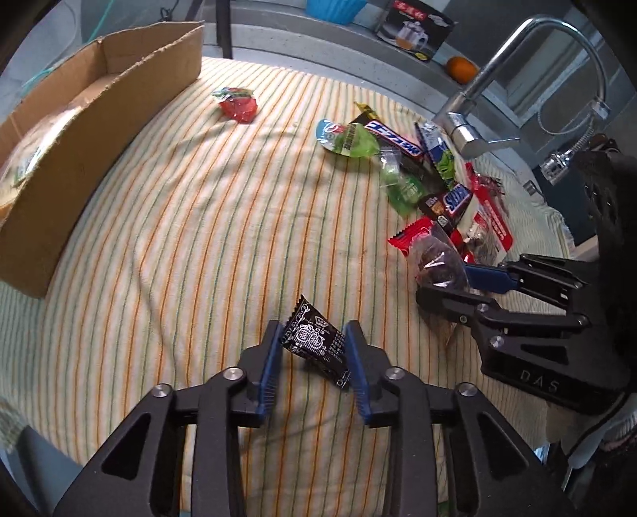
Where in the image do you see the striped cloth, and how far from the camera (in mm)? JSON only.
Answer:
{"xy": [191, 223], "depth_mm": 130}

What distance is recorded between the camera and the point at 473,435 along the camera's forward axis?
1.74 inches

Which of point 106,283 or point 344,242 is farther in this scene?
point 344,242

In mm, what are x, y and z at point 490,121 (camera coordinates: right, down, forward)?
(382, -311, 358)

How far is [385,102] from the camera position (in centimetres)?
25.6

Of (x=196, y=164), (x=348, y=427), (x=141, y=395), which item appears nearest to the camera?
(x=141, y=395)

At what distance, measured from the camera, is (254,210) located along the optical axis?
146 millimetres

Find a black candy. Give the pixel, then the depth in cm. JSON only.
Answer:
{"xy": [317, 347], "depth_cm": 11.6}

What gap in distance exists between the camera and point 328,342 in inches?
4.71

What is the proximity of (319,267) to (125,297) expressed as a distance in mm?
115

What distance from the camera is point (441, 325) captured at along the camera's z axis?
0.510 feet

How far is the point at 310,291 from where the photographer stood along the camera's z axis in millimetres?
138

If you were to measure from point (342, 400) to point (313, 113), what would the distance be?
0.232 metres

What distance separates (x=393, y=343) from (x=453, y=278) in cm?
5.7

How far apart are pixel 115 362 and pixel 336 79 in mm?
446

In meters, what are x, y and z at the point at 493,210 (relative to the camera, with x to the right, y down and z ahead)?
(0.195, -0.059, 0.209)

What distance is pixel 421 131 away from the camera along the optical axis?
166mm

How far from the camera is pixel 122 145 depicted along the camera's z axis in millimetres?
123

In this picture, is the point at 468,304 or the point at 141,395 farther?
the point at 468,304
